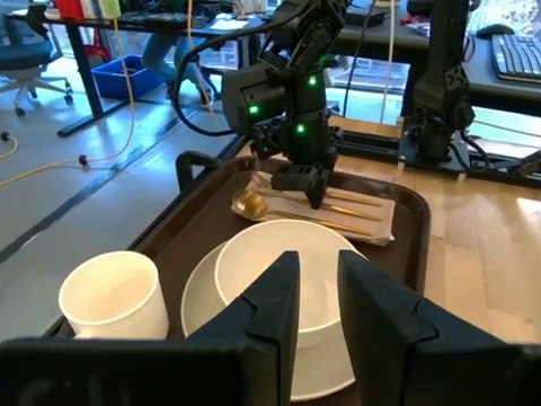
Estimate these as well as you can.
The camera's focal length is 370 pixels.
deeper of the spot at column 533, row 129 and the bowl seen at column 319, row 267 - The spot at column 533, row 129.
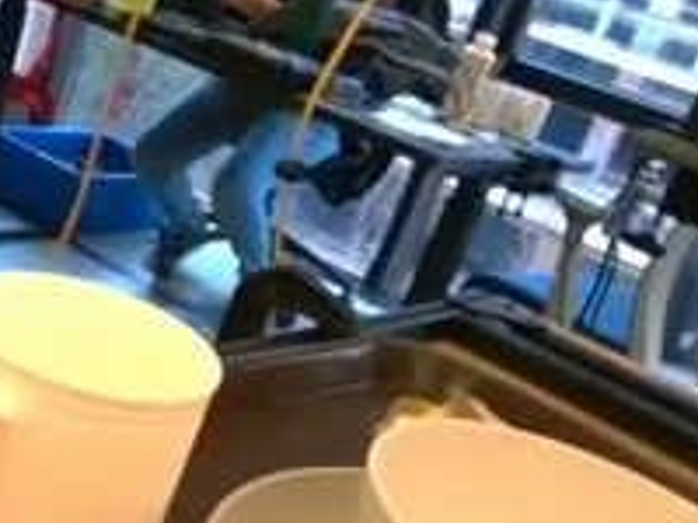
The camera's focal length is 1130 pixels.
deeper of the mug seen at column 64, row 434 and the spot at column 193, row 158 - The spot at column 193, row 158.
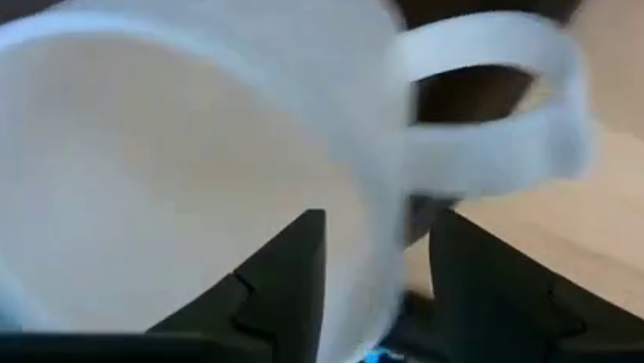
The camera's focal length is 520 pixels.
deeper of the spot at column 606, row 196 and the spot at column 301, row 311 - The spot at column 606, row 196.
